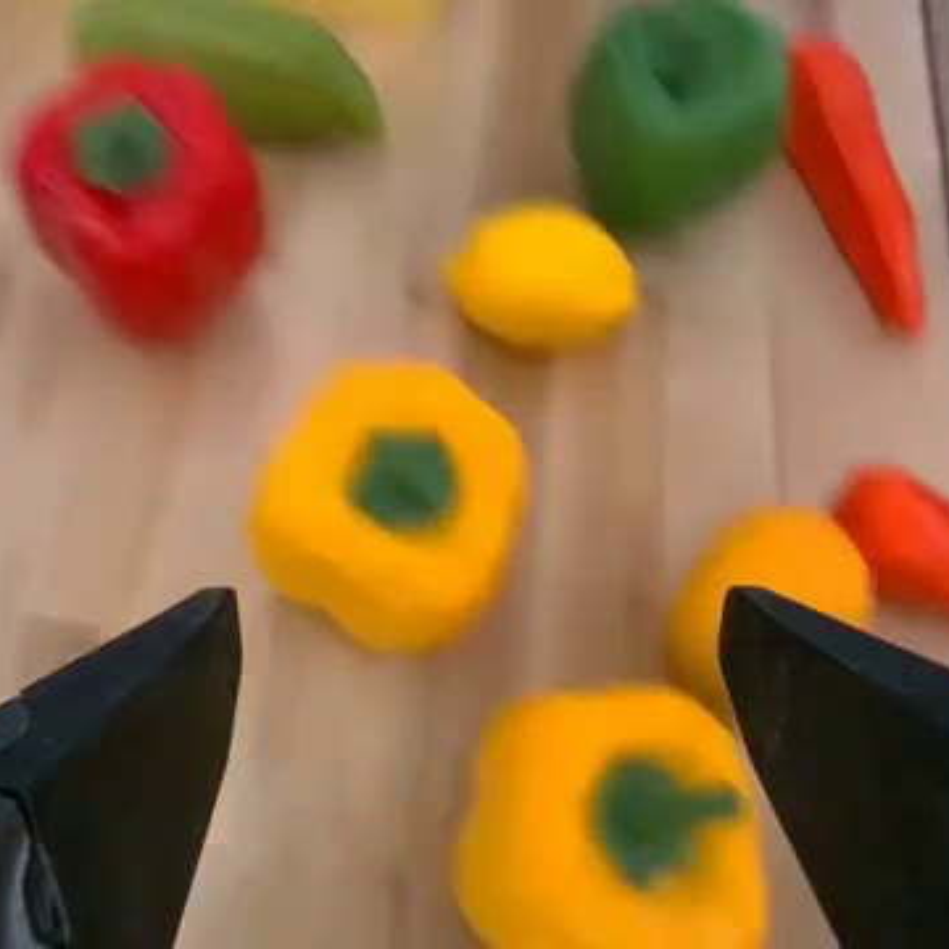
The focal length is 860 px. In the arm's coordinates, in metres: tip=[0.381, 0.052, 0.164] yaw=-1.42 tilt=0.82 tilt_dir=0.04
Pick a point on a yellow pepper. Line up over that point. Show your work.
Yellow pepper: at (610, 842)
Going straight down, the gripper lands at: (378, 792)
Error right in the picture ≈ 0.049 m
Error up in the picture ≈ -0.019 m
Picture right, in the arm's axes = (cos(yaw), sin(yaw)) = (cos(-1.42), sin(-1.42)) = (0.150, -0.989)
Picture up, in the arm's axes = (-sin(yaw), cos(yaw)) = (0.989, 0.150)
Move = error right × picture right + error up × picture up = 0.049 × (0.150, -0.989) + (-0.019) × (0.989, 0.150) = (-0.011, -0.051) m
Target = tip + move = (0.381, 0.052) + (-0.011, -0.051) = (0.370, 0.001) m
Distance to move = √((-0.011)² + (-0.051)²) = 0.052 m
Lined up already (within 0.02 m)? 0.052 ≥ 0.02, so no
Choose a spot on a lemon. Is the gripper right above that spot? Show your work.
Lemon: at (539, 267)
Going straight down, the gripper lands at: (378, 792)
Error right in the picture ≈ 0.051 m
Error up in the picture ≈ 0.168 m
Picture right, in the arm's axes = (cos(yaw), sin(yaw)) = (cos(-1.42), sin(-1.42)) = (0.150, -0.989)
Picture up, in the arm's axes = (-sin(yaw), cos(yaw)) = (0.989, 0.150)
Move = error right × picture right + error up × picture up = 0.051 × (0.150, -0.989) + 0.168 × (0.989, 0.150) = (0.174, -0.025) m
Target = tip + move = (0.381, 0.052) + (0.174, -0.025) = (0.555, 0.027) m
Distance to move = √(0.174² + (-0.025)²) = 0.176 m
Lined up (within 0.02 m)? 0.176 ≥ 0.02, so no
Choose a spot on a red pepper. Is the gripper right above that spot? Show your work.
Red pepper: at (135, 162)
Going straight down, the gripper lands at: (378, 792)
Error right in the picture ≈ -0.082 m
Error up in the picture ≈ 0.168 m
Picture right, in the arm's axes = (cos(yaw), sin(yaw)) = (cos(-1.42), sin(-1.42)) = (0.150, -0.989)
Picture up, in the arm's axes = (-sin(yaw), cos(yaw)) = (0.989, 0.150)
Move = error right × picture right + error up × picture up = -0.082 × (0.150, -0.989) + 0.168 × (0.989, 0.150) = (0.154, 0.106) m
Target = tip + move = (0.381, 0.052) + (0.154, 0.106) = (0.535, 0.158) m
Distance to move = √(0.154² + 0.106²) = 0.187 m
Lined up (within 0.02 m)? 0.187 ≥ 0.02, so no
